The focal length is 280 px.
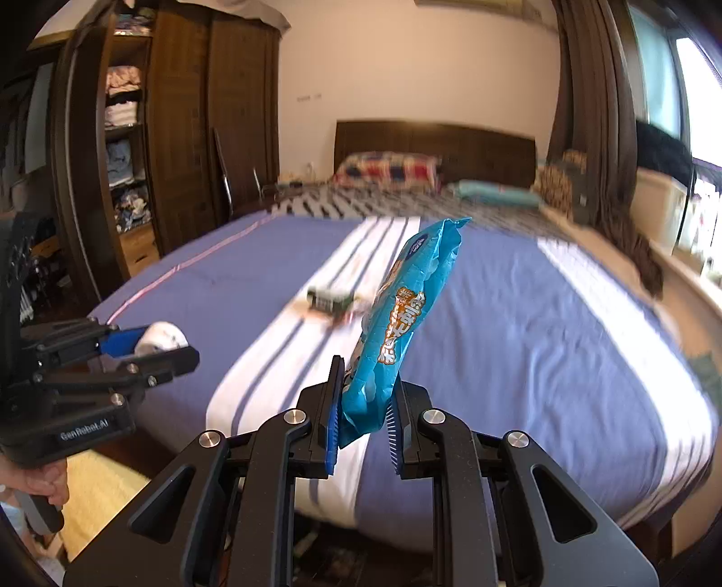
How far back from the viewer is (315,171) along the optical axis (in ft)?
6.769

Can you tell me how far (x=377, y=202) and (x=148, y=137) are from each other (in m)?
1.296

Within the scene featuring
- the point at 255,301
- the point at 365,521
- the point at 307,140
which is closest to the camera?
the point at 365,521

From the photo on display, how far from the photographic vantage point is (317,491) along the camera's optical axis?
237 millimetres

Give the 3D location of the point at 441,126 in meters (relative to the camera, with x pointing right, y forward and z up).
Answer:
(0.564, 1.608, 1.186)

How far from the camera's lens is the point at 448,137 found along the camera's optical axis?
5.341 feet

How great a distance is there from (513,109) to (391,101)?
2.945 ft

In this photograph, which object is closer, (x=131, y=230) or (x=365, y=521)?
(x=365, y=521)

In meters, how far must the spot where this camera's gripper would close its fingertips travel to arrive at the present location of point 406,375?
0.218

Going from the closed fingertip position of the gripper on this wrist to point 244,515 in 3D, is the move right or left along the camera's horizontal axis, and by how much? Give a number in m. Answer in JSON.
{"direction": "left", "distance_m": 0.024}

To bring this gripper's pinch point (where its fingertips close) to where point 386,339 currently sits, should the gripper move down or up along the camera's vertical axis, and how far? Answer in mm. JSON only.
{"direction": "up", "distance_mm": 23}

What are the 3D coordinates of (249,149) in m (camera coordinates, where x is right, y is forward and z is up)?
(-0.814, 1.736, 1.096)

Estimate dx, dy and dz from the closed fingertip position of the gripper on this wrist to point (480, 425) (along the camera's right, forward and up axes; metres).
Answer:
(0.130, 0.128, -0.101)

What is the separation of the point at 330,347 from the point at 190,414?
8.59 inches

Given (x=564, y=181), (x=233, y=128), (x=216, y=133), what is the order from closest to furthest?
(x=564, y=181), (x=216, y=133), (x=233, y=128)

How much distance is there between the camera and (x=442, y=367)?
0.338 meters

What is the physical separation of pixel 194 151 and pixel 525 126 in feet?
7.284

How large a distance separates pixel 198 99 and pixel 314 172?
1123mm

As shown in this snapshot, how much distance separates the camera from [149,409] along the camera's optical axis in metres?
0.308

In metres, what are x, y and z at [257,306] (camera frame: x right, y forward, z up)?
(-0.185, 0.483, -0.017)

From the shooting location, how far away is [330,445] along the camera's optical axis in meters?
0.072

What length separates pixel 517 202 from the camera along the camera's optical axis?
1365mm

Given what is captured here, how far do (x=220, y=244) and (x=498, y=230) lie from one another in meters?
0.965

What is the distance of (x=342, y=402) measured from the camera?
0.299ft

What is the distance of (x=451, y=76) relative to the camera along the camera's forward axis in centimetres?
143.1
